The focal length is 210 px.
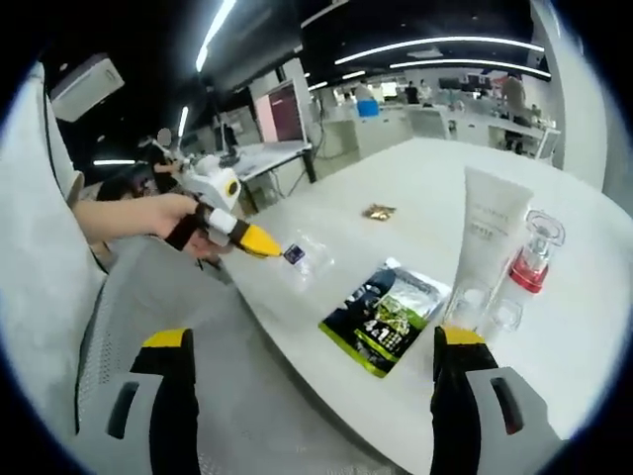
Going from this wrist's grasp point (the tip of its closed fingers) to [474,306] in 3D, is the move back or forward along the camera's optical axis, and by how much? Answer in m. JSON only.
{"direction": "back", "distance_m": 0.020}

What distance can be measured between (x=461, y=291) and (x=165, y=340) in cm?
18.4

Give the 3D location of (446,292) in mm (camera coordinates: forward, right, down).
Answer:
(242, 185, 74)

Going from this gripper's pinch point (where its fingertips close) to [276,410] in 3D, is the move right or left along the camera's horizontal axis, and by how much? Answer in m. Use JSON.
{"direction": "left", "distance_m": 0.054}

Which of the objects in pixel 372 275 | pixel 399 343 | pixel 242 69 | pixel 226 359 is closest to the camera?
pixel 399 343

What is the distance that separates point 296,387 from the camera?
0.676ft

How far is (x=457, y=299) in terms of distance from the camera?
0.391 ft

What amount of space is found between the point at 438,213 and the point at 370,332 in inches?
12.15

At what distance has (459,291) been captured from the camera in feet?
0.40

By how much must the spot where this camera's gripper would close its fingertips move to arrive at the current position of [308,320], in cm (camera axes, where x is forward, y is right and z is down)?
(15.1, -1.8, 5.9)

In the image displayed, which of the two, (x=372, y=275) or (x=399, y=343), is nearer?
(x=399, y=343)

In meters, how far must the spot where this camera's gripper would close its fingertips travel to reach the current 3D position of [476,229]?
0.14

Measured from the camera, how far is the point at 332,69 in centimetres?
364.4

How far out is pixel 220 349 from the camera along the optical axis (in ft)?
0.87

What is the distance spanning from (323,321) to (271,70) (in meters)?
0.72

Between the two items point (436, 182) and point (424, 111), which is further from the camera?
point (424, 111)

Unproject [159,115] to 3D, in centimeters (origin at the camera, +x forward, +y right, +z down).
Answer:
(262.6, -287.9, -232.0)

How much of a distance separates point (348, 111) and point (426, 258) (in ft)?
10.97

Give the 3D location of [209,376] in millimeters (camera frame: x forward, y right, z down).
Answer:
(225, -149, 197)

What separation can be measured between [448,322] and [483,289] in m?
0.04

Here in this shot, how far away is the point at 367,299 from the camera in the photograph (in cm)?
27.7

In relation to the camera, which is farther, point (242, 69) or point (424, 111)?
point (424, 111)

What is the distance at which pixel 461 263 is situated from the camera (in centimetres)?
15.8

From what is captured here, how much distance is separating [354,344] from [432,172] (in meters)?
0.59

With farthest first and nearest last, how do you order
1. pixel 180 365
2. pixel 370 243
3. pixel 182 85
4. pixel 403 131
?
1. pixel 182 85
2. pixel 403 131
3. pixel 370 243
4. pixel 180 365

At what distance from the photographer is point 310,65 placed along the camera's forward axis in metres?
3.58

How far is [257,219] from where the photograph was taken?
603 millimetres
